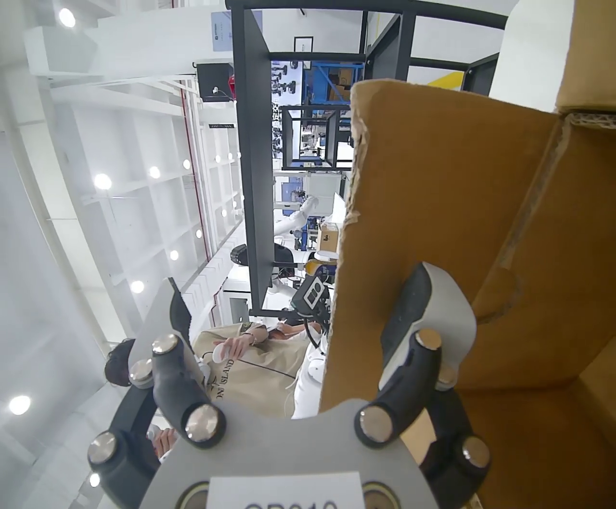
The surface at (120, 354) vs the surface at (172, 344): is the first one nearer the camera?
No.

The surface at (332, 417) — depth? Round it.
6cm.

What distance is the surface at (350, 328) from the camera at? Round it.
14cm.

Depth check: is the surface at (168, 376) in front of the surface at (165, 58) from the camera's point of view?
Yes.

Depth of the surface at (437, 7) from the viewer? Round it.
39cm.

